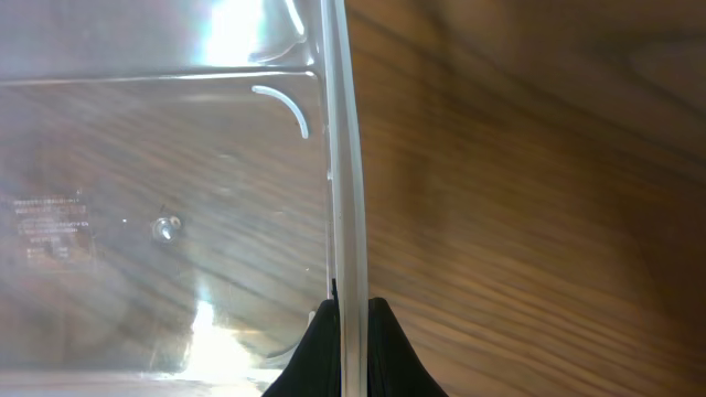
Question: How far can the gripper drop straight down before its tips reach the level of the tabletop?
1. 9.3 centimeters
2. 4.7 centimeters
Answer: 1

